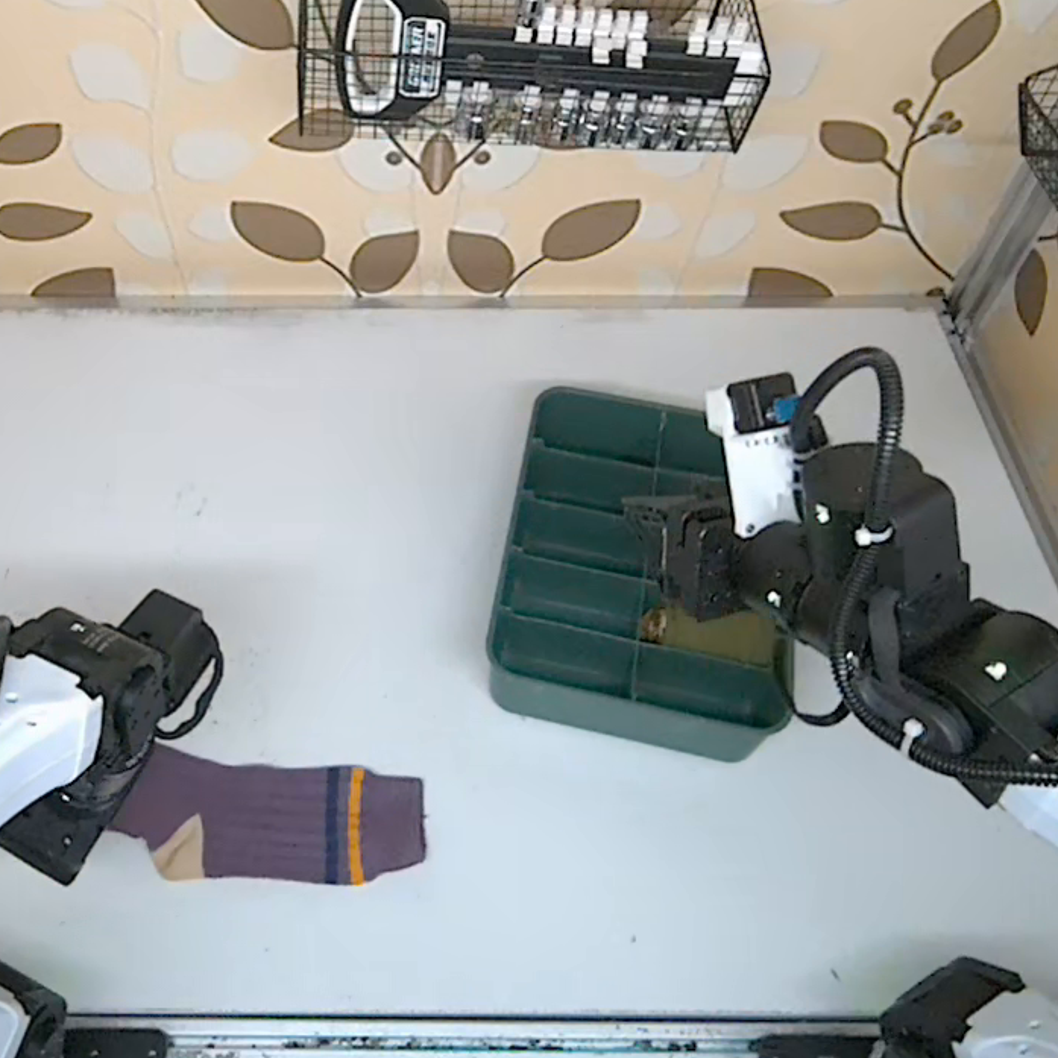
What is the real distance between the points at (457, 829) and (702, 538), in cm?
36.6
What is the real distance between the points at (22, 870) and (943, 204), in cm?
106.1
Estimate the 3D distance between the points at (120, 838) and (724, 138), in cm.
73.4
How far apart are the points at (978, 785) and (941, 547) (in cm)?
11.1
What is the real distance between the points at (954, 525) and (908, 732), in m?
0.103
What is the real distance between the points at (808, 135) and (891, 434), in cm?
67.6
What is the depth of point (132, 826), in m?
0.856
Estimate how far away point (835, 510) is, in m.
0.559
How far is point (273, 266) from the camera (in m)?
1.226
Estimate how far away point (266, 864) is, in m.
0.843
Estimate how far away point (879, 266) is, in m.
1.218
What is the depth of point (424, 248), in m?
1.207
